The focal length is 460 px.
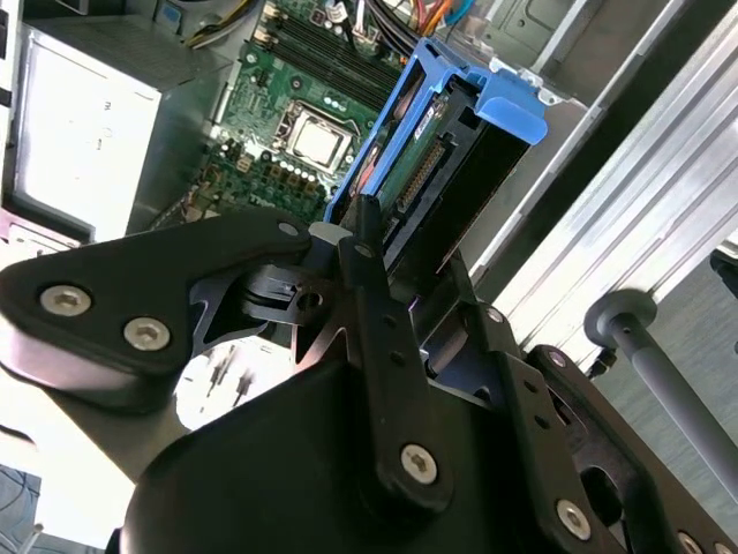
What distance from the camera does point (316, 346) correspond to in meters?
0.106

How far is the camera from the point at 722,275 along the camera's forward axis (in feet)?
2.840

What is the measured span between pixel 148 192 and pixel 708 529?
35.8 centimetres

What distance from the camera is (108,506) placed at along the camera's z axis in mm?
63

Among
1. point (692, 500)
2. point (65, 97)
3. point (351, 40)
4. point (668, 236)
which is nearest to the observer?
point (692, 500)

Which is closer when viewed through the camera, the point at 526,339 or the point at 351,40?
the point at 351,40

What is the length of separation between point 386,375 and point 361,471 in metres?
0.017

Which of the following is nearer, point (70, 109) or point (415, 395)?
point (415, 395)

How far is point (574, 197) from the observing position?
285 millimetres

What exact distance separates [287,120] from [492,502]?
1.307 feet

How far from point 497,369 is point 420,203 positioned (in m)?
0.056

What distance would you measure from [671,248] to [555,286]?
0.414 ft

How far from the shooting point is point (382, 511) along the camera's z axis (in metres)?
0.062

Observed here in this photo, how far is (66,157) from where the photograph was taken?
301 millimetres

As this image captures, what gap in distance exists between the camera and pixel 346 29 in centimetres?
36.9

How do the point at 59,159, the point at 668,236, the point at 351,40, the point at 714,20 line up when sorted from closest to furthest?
the point at 714,20 → the point at 59,159 → the point at 351,40 → the point at 668,236

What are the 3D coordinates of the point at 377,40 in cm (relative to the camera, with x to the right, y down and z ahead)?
(0.8, -18.8, 36.5)

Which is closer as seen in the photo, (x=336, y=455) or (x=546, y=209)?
(x=336, y=455)

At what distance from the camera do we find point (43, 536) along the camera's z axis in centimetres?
216.1

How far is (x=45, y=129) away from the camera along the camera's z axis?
292 mm

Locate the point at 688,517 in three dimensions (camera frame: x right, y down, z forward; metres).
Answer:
(0.060, 0.045, 0.084)

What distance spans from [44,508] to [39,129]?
2406 millimetres

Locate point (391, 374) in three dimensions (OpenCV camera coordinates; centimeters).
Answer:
(0.4, 1.7, 7.9)
